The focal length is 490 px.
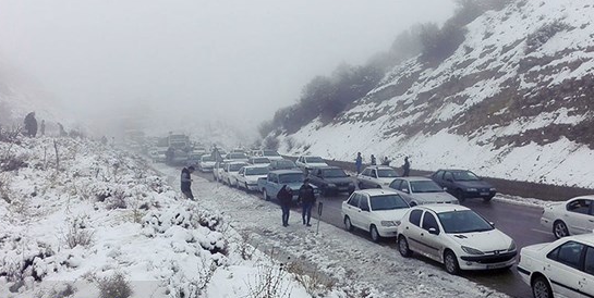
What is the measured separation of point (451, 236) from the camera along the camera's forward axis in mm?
10899

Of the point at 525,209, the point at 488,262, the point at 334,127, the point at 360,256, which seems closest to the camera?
the point at 488,262

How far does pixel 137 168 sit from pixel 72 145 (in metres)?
4.74

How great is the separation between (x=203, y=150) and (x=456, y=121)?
1106 inches

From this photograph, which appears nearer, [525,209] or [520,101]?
[525,209]

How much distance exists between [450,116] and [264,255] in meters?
30.5

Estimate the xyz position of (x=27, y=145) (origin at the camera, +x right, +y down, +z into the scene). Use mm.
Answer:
(-13879, -170, 26657)

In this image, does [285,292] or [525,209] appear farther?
[525,209]

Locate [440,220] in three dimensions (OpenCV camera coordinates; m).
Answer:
(3.48, 1.72, 11.55)

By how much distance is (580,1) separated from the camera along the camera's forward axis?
131ft

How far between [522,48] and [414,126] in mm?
10867

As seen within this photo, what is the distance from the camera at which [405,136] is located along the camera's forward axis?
138ft

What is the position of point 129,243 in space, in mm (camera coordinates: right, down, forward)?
(-2869, 1626, 8639)

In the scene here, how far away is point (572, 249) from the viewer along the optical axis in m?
8.02

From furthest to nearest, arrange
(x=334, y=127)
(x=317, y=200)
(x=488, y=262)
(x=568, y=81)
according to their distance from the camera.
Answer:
(x=334, y=127), (x=568, y=81), (x=317, y=200), (x=488, y=262)

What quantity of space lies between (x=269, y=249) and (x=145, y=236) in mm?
5706

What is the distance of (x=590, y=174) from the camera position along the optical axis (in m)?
22.0

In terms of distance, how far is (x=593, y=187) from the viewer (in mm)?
20936

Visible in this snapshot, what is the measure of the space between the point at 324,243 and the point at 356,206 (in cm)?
201

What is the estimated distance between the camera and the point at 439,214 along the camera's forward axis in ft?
38.6

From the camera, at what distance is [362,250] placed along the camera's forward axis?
44.1 ft

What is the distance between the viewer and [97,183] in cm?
1630

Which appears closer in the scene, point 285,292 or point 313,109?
point 285,292
